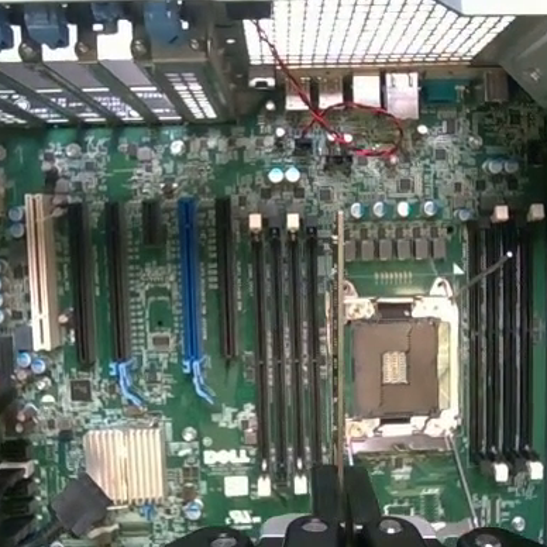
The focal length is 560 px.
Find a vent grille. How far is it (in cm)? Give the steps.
Location: (392, 28)
Edge pixels: (267, 34), (505, 28)
Span in pixels = √((505 - 267)² + (34 - 28)²) = 238 px
True span ≈ 10.1 cm
Distance = focal length × true span / span in pixels = 560 × 10.1 / 238 = 23.8 cm
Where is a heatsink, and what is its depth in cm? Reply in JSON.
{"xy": [124, 463], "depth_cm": 32.1}
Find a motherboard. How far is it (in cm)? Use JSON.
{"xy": [167, 309], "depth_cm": 32.3}
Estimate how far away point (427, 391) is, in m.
0.328
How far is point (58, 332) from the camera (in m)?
0.318
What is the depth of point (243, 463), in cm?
32.9
